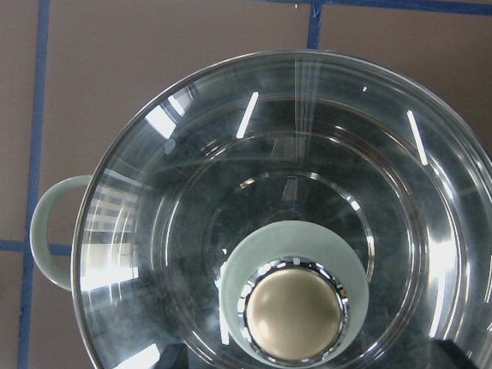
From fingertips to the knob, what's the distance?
21 mm
